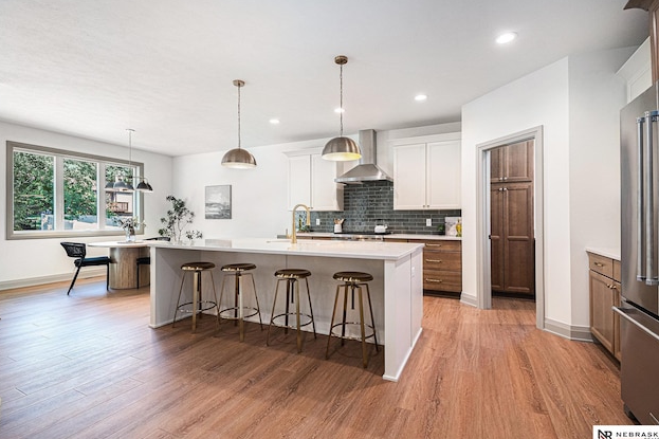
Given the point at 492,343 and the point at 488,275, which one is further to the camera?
the point at 488,275

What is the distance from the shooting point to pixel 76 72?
135 inches

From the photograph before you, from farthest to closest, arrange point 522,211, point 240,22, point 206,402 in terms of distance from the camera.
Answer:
point 522,211 > point 240,22 > point 206,402

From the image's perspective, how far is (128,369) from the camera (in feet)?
8.45

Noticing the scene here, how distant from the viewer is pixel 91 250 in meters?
6.48

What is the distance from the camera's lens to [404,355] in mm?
2644

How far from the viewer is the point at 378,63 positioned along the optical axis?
3.26m

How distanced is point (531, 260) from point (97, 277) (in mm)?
7760

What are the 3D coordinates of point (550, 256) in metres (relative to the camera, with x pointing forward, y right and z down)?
(3.31, 2.27, 0.38)

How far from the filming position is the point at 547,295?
3346 millimetres

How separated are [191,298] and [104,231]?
13.3ft

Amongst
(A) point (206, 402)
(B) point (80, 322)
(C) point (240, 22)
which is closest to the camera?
(A) point (206, 402)

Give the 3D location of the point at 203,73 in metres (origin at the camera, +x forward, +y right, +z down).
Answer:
(3.47, -1.34, -1.56)

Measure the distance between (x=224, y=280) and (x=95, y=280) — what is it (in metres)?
4.16

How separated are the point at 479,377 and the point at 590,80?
290 centimetres

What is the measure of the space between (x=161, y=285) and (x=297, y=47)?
2.87 metres

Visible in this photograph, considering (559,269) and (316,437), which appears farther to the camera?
(559,269)

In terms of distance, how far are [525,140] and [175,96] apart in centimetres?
425

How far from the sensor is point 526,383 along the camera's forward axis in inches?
90.5

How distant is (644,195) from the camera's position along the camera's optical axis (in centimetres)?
163

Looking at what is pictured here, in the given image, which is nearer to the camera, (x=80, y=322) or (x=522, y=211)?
(x=80, y=322)

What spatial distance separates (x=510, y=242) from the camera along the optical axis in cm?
462

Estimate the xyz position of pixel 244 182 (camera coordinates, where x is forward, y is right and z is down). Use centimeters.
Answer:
(728, -190, -83)
